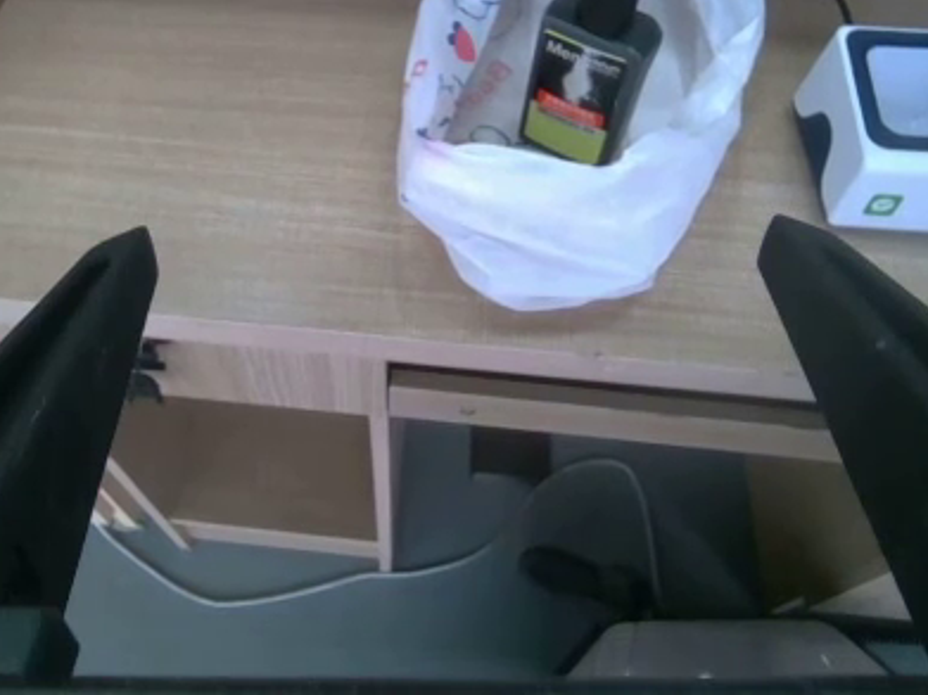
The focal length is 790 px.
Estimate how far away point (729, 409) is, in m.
0.507
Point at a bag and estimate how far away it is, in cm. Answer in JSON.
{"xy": [558, 231], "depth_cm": 40.2}
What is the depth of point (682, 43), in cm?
55.7
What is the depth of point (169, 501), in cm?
94.9
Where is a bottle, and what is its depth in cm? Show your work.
Position in the image: (601, 39)
Endpoints: (537, 37), (646, 69)
Apparent span = √((646 - 537)² + (69 - 37)²) = 114 px
Physical span ≈ 6.4 cm
Distance from the camera = focal length · physical span / apparent span = 790 · 6.4 / 114 = 44.4 cm
